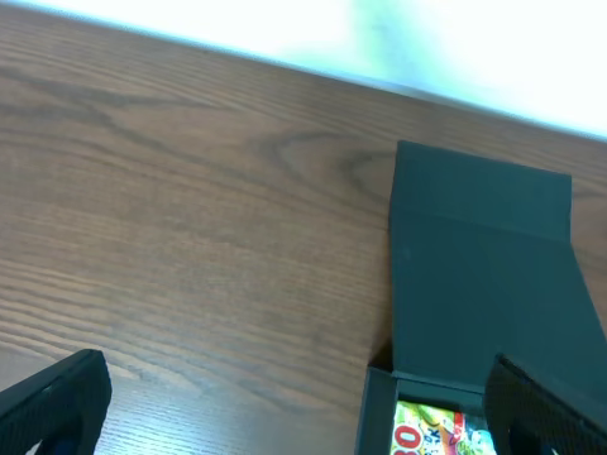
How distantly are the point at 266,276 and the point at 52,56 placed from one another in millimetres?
338

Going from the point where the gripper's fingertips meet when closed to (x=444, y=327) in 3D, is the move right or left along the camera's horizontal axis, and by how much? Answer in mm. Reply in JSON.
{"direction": "right", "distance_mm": 124}

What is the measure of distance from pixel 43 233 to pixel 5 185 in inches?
2.60

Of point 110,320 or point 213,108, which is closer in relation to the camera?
point 110,320

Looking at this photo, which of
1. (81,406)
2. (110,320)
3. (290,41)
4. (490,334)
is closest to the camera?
(81,406)

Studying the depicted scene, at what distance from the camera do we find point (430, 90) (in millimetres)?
478

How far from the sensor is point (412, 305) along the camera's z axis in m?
0.36

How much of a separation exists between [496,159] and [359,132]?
157mm

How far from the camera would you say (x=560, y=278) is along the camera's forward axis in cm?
41.4

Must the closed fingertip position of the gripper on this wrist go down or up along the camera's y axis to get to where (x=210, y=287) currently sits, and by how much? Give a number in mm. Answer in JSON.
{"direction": "down", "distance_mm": 25}

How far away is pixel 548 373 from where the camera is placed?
34.4 centimetres

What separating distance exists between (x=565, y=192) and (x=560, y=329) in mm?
169

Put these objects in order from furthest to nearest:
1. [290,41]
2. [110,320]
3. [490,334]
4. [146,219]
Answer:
[290,41], [146,219], [110,320], [490,334]

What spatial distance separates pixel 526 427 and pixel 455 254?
0.35 metres

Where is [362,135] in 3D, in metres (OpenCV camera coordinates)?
(0.064, -0.101, 0.455)

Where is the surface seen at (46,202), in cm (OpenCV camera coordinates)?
(-25.9, -2.5, 40.5)

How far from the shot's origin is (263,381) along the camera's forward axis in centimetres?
38.7

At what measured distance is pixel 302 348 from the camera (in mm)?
397

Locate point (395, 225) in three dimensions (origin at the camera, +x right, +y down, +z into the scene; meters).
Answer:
(0.093, -0.002, 0.422)

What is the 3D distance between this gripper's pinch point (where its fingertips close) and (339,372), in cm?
32.1

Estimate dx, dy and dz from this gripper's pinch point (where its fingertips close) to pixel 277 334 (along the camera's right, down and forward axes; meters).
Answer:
(-0.022, 0.070, 0.303)

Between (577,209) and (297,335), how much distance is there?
0.34 m

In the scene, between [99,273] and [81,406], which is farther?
[99,273]

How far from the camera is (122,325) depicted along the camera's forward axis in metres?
0.39

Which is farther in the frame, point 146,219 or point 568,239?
point 568,239

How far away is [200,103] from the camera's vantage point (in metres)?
0.45

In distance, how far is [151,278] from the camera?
15.68 inches
